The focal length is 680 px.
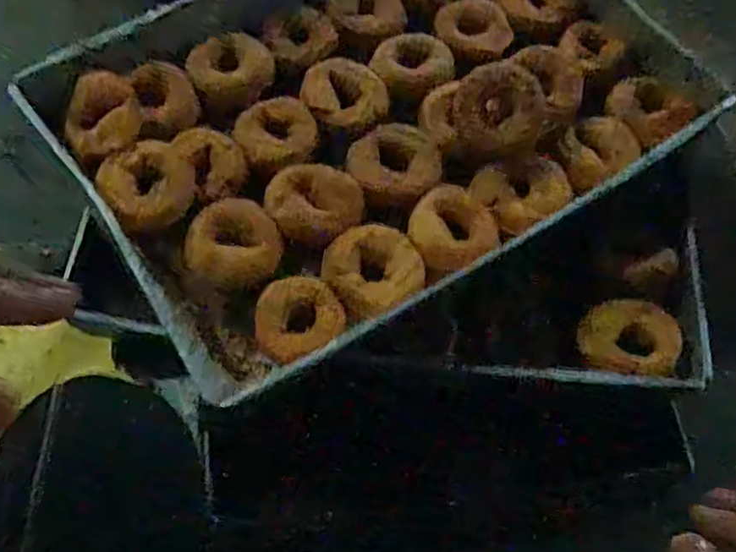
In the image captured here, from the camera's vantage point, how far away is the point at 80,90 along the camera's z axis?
67.0 centimetres

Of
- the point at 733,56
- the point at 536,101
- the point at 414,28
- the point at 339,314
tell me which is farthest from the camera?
the point at 733,56

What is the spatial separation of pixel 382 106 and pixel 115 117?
0.265 metres

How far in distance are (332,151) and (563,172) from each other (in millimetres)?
233

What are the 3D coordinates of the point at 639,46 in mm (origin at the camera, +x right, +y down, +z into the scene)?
(299, -251, 777)

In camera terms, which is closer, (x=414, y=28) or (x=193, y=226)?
(x=193, y=226)

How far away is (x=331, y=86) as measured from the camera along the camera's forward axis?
2.379ft

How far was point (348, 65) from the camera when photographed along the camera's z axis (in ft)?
2.415

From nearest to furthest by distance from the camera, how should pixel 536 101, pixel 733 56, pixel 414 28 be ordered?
1. pixel 536 101
2. pixel 414 28
3. pixel 733 56

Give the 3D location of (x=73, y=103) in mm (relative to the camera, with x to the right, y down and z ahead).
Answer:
(-279, -161, 663)

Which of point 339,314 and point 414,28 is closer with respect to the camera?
point 339,314

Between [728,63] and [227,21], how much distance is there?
2.922 feet

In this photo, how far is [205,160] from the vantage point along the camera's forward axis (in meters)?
0.683

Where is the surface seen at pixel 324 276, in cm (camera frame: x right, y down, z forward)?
(-4.1, 0.1, 62.5)

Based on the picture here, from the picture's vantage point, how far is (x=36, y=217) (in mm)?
885

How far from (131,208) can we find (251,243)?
0.369ft

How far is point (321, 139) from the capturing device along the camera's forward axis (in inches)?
28.09

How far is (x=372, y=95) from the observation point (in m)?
0.728

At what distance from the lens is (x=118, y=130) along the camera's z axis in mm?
671

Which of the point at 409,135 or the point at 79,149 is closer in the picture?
the point at 79,149

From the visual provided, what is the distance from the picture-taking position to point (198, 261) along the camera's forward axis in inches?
24.87

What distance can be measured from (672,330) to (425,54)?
1.274 feet

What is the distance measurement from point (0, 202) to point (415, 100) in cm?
53.6
